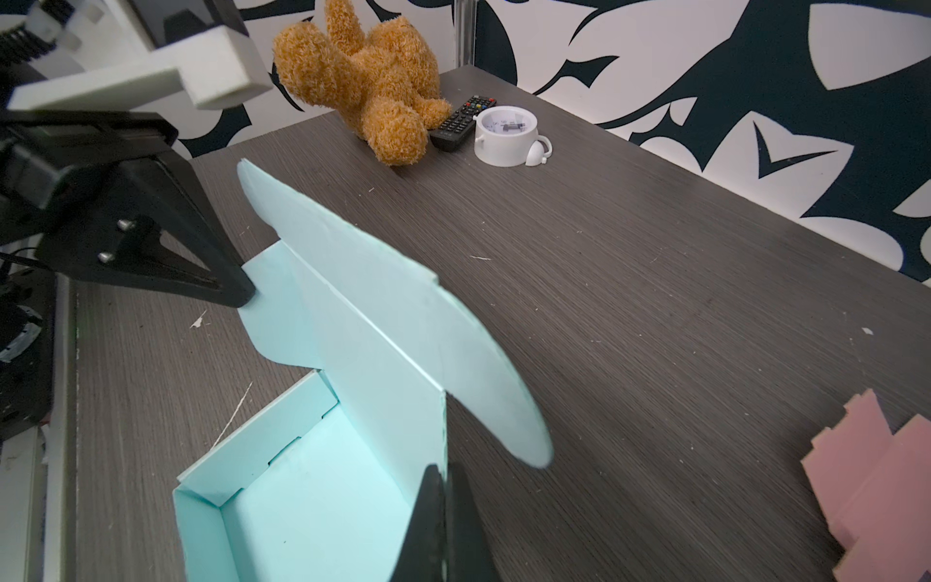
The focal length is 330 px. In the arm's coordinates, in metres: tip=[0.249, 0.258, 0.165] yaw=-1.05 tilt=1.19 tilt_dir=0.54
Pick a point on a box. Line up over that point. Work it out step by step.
Box: at (312, 493)
Where the gripper would land: (450, 546)
Gap right in the picture ≈ -0.096 m
Gap up in the picture ≈ 0.029 m
Picture right, in the arm's axes = (cos(yaw), sin(yaw)) = (cos(-1.05), sin(-1.05)) = (0.498, -0.867)
Picture up, in the arm's axes = (-sin(yaw), cos(yaw)) = (0.867, 0.498)
Move = gap right × picture right + gap up × picture up = -0.096 × (0.498, -0.867) + 0.029 × (0.867, 0.498) = (-0.023, 0.098) m
New position = tip + move = (0.249, 0.258) + (-0.023, 0.098) = (0.226, 0.356) m
Length of the move = √((-0.023)² + 0.098²) = 0.101 m
Lined up to begin with (within 0.02 m)? 0.101 ≥ 0.02, so no
